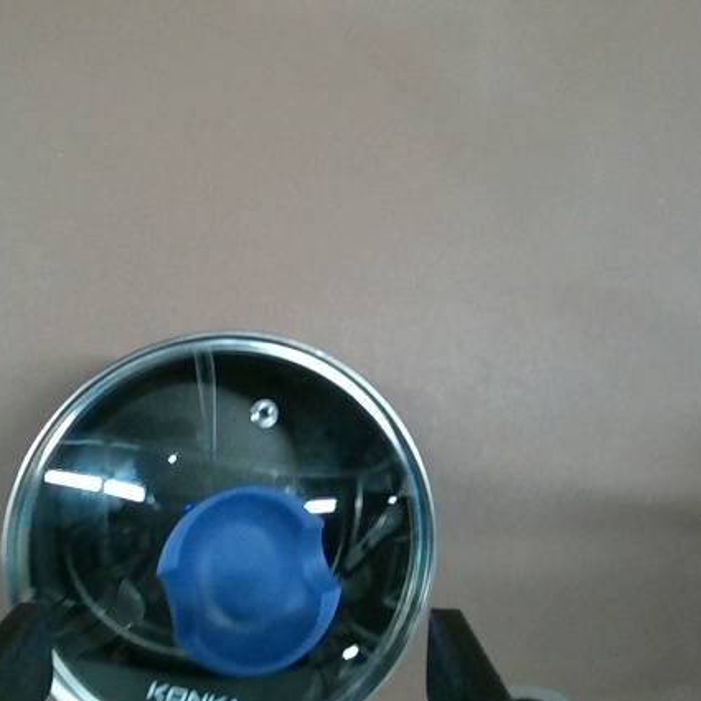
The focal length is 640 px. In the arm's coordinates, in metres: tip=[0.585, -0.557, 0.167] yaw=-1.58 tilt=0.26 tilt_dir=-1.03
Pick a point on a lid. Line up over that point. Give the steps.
Lid: pixel (218, 523)
Going straight down, the gripper lands at: (220, 603)
Offset right in the picture ≈ 0.000 m
Offset up in the picture ≈ 0.025 m
Picture right, in the arm's axes = (cos(yaw), sin(yaw)) = (cos(-1.58), sin(-1.58)) = (-0.009, -1.000)
Picture up, in the arm's axes = (-sin(yaw), cos(yaw)) = (1.000, -0.009)
Move = offset right × picture right + offset up × picture up = 0.000 × (-0.009, -1.000) + 0.025 × (1.000, -0.009) = (0.025, 0.000) m
Goal = tip + move = (0.585, -0.557) + (0.025, 0.000) = (0.610, -0.557) m
Length of the move = √(0.025² + 0.000²) = 0.025 m
Lined up already (within 0.02 m)? 0.025 ≥ 0.02, so no
